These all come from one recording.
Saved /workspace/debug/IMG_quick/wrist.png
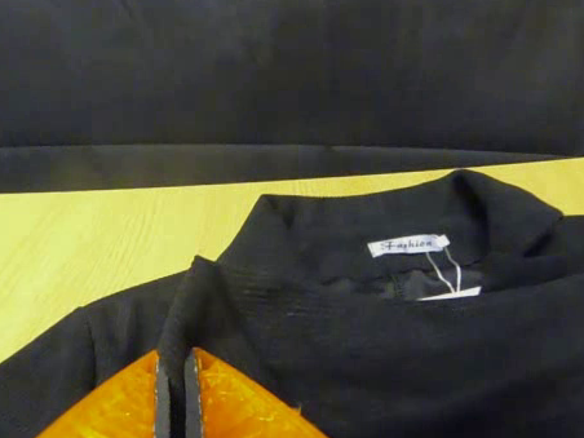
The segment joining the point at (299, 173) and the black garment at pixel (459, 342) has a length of 33.8cm.
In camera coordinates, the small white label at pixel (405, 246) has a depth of 26.6cm.
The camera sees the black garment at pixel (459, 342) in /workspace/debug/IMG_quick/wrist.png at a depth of 19.6cm.
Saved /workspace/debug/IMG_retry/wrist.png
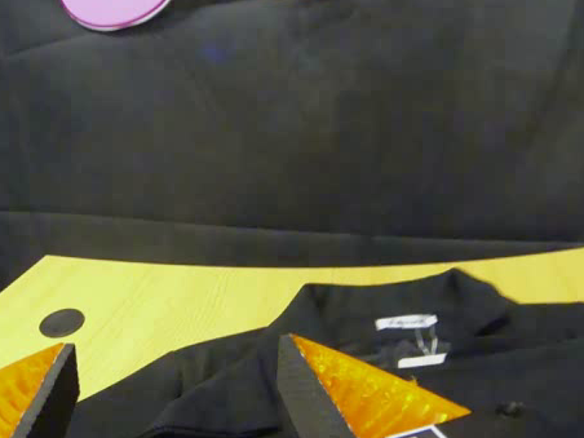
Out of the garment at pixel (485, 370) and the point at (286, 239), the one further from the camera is the point at (286, 239).
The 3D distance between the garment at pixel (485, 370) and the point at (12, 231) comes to 87.1cm.
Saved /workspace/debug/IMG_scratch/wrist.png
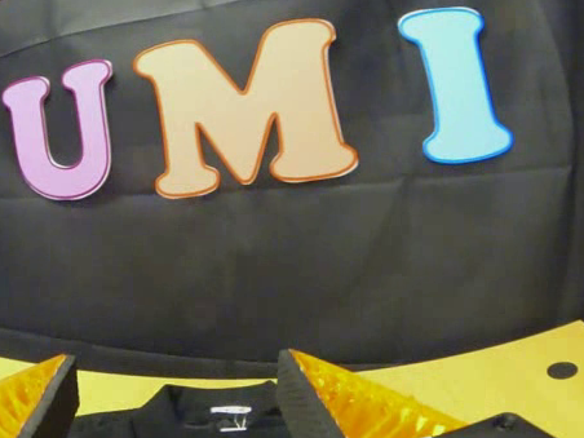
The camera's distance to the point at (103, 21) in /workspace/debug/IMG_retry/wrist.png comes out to 51.6cm.
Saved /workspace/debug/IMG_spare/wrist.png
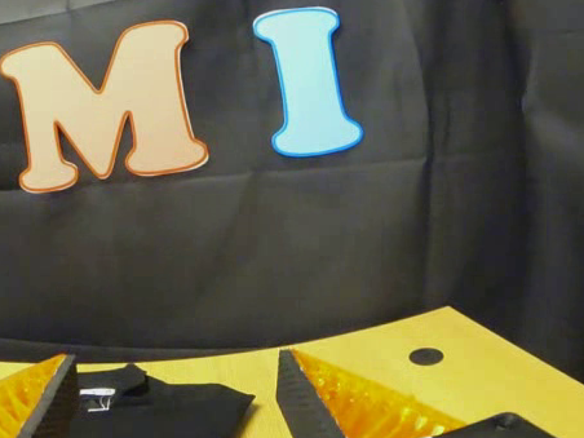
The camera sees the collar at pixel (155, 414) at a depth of 44.8cm.
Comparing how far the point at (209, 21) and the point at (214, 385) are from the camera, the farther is the point at (209, 21).
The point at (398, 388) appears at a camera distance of 51.4cm.
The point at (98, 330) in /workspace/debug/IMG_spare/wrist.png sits 70.8cm from the camera.
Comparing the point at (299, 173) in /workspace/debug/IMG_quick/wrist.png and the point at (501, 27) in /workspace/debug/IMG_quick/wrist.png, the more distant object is the point at (299, 173) in /workspace/debug/IMG_quick/wrist.png.
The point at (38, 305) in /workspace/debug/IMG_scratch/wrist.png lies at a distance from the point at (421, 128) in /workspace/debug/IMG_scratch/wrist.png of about 82.5cm.
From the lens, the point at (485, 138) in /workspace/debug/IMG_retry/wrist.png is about 48.6cm away.
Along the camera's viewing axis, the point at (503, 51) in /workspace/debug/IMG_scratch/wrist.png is 63.8cm out.
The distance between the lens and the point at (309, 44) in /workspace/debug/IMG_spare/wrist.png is 70.0cm.
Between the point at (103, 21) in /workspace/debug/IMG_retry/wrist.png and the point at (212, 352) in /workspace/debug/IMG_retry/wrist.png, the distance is 52.9cm.
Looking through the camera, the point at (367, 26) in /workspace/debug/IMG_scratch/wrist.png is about 66.1cm away.
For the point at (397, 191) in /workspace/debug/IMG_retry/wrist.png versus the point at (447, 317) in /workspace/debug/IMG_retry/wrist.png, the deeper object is the point at (397, 191) in /workspace/debug/IMG_retry/wrist.png.
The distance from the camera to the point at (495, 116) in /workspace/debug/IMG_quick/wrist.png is 43.5cm.
